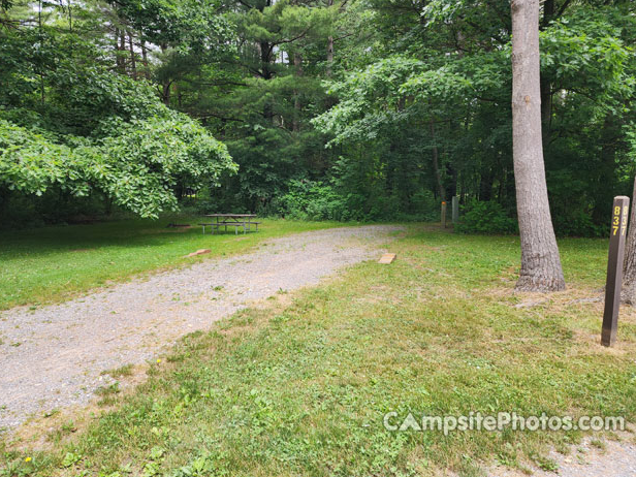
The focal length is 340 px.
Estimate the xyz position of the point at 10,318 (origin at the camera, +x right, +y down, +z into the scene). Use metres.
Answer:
(-4.15, 1.08, 4.53)

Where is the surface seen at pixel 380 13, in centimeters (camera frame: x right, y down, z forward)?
(243, -873, 1305)

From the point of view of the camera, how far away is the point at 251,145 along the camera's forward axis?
1821 centimetres

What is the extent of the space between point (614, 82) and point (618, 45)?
3.31ft

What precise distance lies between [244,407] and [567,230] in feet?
37.8

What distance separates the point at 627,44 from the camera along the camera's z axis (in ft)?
29.4

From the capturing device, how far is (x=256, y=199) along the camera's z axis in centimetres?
1932

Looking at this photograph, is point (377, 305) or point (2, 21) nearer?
point (377, 305)

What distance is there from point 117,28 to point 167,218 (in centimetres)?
999

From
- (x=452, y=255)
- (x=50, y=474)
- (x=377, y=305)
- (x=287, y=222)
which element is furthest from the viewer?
(x=287, y=222)

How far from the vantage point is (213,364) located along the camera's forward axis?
318 centimetres

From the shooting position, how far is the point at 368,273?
20.7ft

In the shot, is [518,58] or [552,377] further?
[518,58]

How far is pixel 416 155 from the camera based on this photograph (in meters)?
17.6

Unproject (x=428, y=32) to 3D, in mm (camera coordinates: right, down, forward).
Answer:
(3754, -6970, 11371)

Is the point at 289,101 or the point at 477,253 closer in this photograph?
the point at 477,253

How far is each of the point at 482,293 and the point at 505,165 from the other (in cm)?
854

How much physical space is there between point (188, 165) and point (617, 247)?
10595 millimetres

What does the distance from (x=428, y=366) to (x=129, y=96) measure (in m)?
12.6

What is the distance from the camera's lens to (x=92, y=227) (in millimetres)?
14670

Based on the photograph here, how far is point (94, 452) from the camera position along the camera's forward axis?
2.11 metres

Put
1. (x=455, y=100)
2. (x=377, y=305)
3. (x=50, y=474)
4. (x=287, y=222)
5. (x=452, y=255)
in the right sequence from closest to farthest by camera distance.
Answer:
(x=50, y=474)
(x=377, y=305)
(x=452, y=255)
(x=455, y=100)
(x=287, y=222)

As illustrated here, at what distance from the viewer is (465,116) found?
14718 mm
